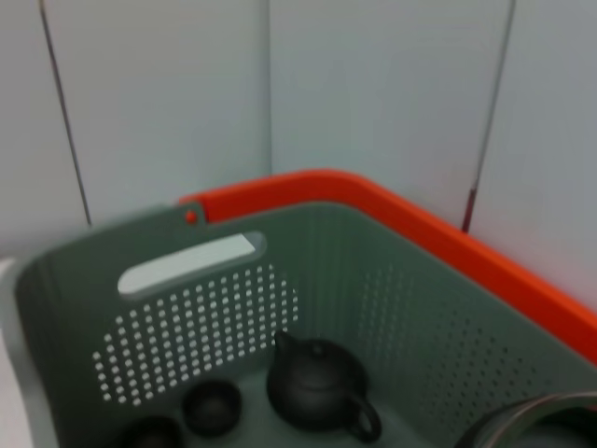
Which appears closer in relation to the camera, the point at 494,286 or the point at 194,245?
the point at 494,286

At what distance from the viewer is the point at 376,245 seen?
438 millimetres

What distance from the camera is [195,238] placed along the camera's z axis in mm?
410

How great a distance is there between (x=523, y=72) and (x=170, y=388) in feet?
1.138

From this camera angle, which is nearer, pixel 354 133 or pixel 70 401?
pixel 70 401

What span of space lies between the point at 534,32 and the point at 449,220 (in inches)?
5.87

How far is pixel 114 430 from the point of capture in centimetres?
43.6

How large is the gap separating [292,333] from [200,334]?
89 mm

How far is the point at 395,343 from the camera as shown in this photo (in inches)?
17.91

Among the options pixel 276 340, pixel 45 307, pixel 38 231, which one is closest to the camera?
pixel 45 307

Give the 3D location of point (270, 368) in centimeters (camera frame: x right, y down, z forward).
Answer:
(-2.8, 12.2, 49.0)

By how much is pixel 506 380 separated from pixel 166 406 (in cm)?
26.5

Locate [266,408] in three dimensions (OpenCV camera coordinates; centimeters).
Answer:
(-3.2, 15.4, 48.3)

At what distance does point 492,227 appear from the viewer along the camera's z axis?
39.6 centimetres

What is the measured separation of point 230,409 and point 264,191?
7.17 inches

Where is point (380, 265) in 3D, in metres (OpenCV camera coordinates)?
(0.060, 0.030, 0.442)

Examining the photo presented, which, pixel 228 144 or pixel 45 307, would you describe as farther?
pixel 228 144

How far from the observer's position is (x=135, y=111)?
2.130ft

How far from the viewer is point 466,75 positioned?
0.385 meters

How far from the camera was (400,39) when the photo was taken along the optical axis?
441 mm

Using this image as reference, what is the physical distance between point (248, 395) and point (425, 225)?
0.222 meters

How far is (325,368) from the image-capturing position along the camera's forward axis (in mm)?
458

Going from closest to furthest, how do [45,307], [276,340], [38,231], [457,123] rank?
[45,307]
[457,123]
[276,340]
[38,231]
